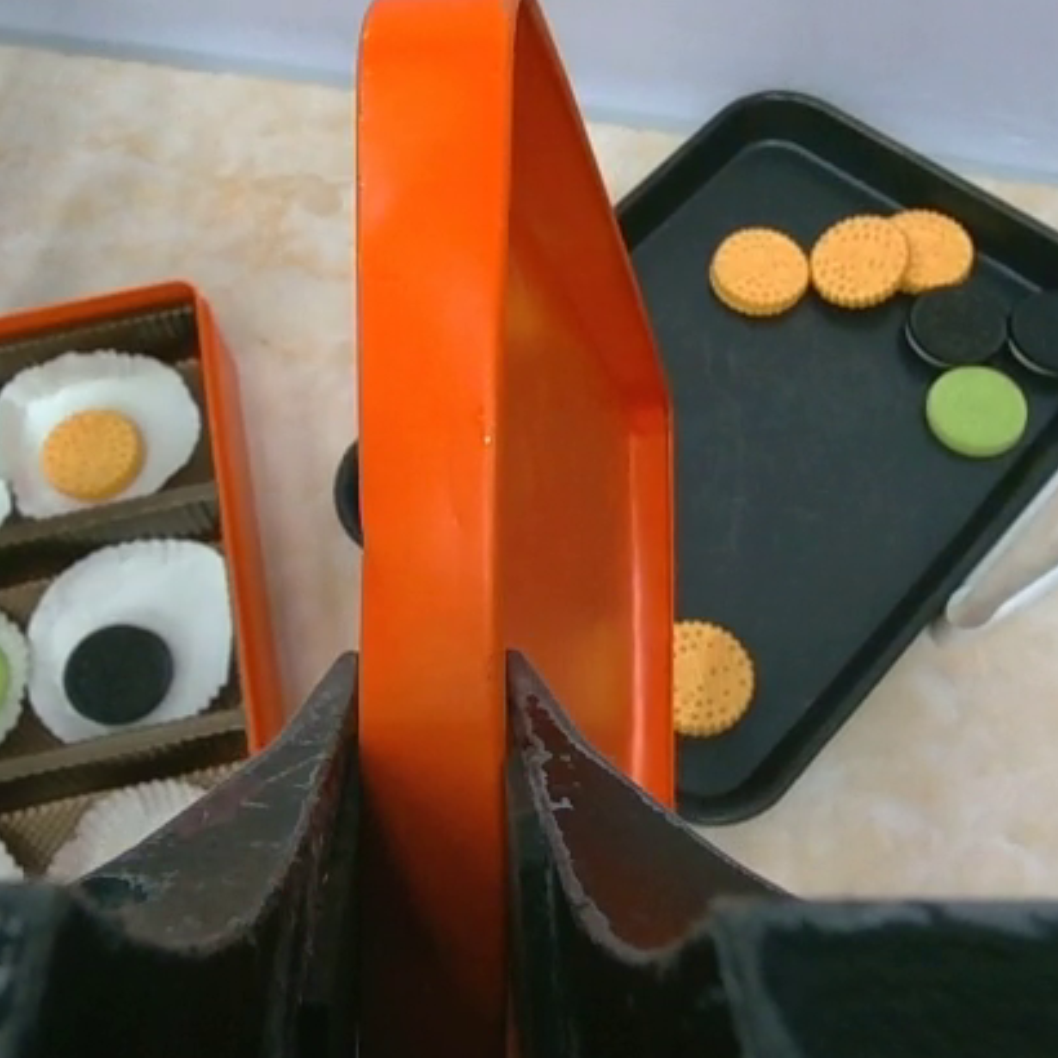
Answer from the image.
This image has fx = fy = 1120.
If the photo is rotated 90 degrees clockwise, which ends up farther right: the orange cookie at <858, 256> or the orange lid?

The orange cookie.

If the orange cookie started tipping sideways toward the orange lid, which side of the orange cookie, left or right as the camera sees it, would need a brace?

Left.

Comparing closeness to the camera, which of these claims is accurate: the orange lid is nearer or the orange cookie is nearer?

The orange lid is nearer.

Were the wrist camera rolled upside down about its lens axis, would the orange cookie show up to the left or right of the orange lid?

Left.

Which vertical edge of the frame is not the closest one to the black tray at <842, 519>, right or left?

Left.

After the wrist spins the camera 180 degrees about its viewing axis, where does the black tray at <842, 519> appear, left or right?

Left.

